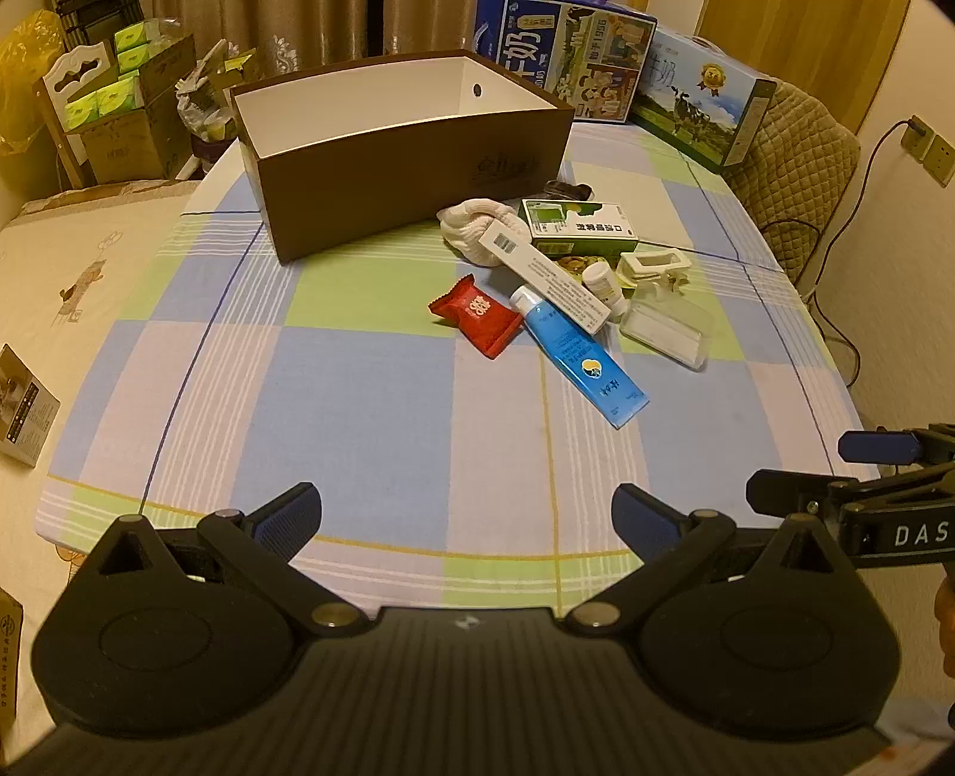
Q: From the camera's view, to reach the blue tube, which way must the big brown box near column 353, row 149 travel horizontally?
A: right
Q: Horizontal direction for moving the white cap near column 525, row 297 to the big brown box near column 353, row 149? (left/right)
A: left
Q: In the image, should the blue tube move up or down to reach the big brown box near column 353, row 149?
A: up
Q: Could you work out how the red candy wrapper near column 485, row 322 must move to reach the big brown box near column 353, row 149, in terms of the camera's left/right, up/down and forward/back?
A: 114 mm left; 153 mm up; 16 mm back
